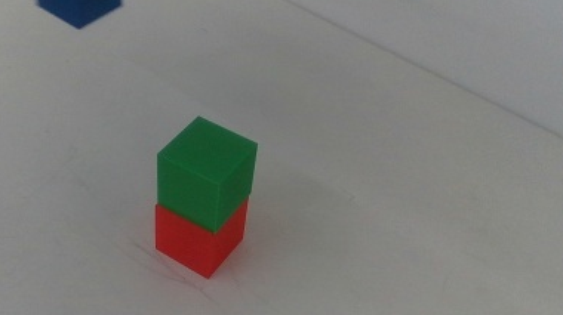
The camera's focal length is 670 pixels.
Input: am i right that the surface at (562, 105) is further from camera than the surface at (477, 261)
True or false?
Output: true
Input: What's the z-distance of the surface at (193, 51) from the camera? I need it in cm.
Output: 72.7 centimetres
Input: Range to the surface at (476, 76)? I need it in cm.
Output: 72.6 centimetres
